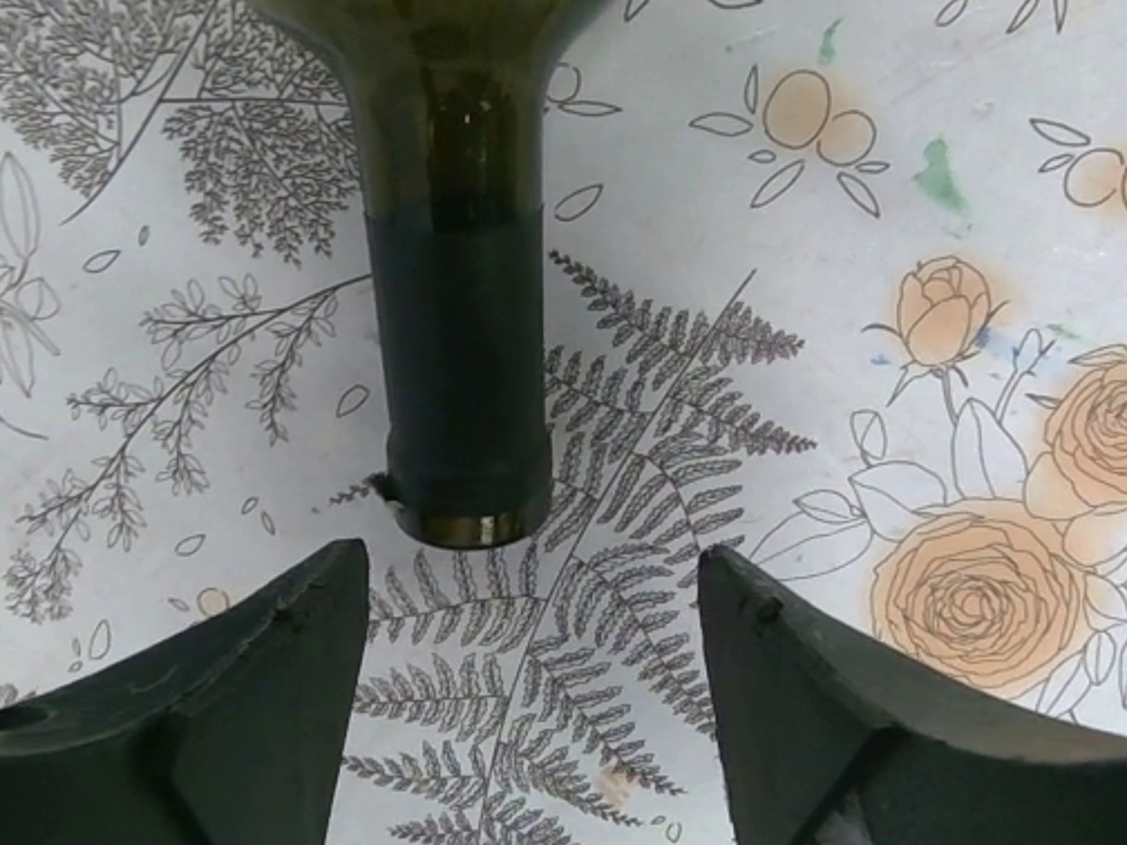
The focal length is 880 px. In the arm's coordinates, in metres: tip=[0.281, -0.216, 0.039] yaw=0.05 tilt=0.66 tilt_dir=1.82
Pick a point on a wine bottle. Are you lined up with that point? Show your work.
Wine bottle: at (443, 14)
Spot straight below the gripper: (551, 517)
Offset right in the picture ≈ -0.007 m
Offset up in the picture ≈ 0.080 m
Picture right, in the arm's axes = (cos(yaw), sin(yaw)) = (cos(0.05), sin(0.05)) = (0.999, 0.050)
Picture up, in the arm's axes = (-sin(yaw), cos(yaw)) = (-0.050, 0.999)
Move = offset right × picture right + offset up × picture up = -0.007 × (0.999, 0.050) + 0.080 × (-0.050, 0.999) = (-0.011, 0.080) m
Target = tip + move = (0.281, -0.216) + (-0.011, 0.080) = (0.270, -0.136) m
Distance to move = √((-0.011)² + 0.080²) = 0.081 m
Lined up (within 0.02 m)? 0.081 ≥ 0.02, so no
